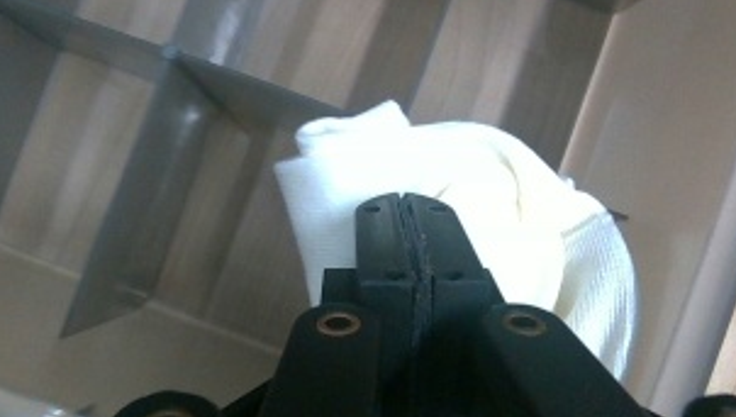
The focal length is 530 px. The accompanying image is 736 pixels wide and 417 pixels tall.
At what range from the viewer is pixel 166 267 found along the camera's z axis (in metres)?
0.17

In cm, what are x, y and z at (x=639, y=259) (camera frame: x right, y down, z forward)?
(5.2, 1.0, 10.3)

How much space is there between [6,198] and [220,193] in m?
0.07

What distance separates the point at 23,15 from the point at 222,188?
0.240 feet

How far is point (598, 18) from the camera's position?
0.18m

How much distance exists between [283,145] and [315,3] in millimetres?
49

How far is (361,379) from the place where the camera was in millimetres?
60

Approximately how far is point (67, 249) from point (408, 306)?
0.14 metres

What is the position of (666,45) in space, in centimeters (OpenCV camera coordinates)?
(7.8, -4.3, 14.2)

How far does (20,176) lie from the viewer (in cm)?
17.4

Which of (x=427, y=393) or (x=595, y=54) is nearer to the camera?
(x=427, y=393)

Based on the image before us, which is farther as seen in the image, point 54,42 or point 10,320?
point 54,42

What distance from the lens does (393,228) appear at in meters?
0.09

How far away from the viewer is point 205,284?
0.17 m

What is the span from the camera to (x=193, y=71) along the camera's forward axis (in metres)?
0.14

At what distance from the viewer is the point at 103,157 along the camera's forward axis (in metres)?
0.17
